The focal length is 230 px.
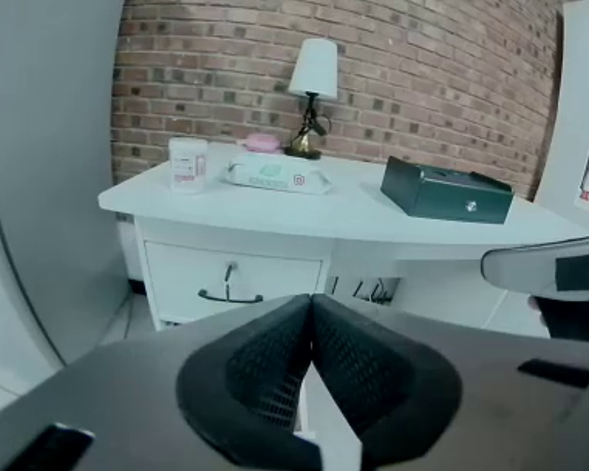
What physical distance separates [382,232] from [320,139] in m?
0.645

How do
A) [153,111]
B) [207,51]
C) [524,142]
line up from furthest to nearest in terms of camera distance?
[524,142] > [153,111] > [207,51]

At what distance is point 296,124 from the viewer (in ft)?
2.668

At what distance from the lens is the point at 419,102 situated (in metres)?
0.795

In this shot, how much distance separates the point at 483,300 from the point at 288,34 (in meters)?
1.112

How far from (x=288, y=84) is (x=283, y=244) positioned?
2.174 ft

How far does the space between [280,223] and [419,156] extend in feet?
2.940

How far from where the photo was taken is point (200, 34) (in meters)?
0.618

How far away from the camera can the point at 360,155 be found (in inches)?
35.10

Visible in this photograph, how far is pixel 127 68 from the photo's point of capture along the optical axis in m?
0.646

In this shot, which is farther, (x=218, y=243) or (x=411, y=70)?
(x=411, y=70)

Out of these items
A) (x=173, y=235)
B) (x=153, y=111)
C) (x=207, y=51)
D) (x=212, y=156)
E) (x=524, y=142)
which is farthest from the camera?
(x=524, y=142)

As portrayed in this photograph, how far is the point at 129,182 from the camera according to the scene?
347mm

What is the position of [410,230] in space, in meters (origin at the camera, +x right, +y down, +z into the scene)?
(0.178, -0.002, 0.339)

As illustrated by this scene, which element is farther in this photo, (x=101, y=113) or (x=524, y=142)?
(x=524, y=142)

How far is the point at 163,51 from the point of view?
634 millimetres

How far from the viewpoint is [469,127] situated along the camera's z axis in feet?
2.822

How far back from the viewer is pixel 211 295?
1.460 ft

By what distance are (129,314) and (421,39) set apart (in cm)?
179.0

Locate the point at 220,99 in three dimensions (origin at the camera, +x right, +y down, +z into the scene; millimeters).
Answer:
(-284, -490, 746)

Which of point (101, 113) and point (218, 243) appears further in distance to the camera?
point (101, 113)

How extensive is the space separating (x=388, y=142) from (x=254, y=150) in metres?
0.562

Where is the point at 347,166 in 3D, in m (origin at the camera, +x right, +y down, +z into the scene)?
(0.177, -0.231, 0.744)
